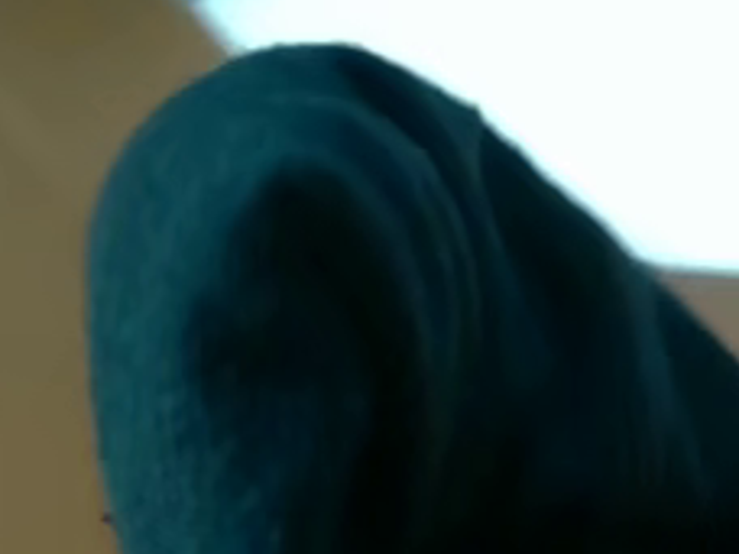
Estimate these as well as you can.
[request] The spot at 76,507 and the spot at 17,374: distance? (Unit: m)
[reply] Estimated: 0.148 m.
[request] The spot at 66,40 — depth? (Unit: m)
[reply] The depth is 0.973 m.
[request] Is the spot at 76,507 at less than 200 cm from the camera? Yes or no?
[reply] Yes
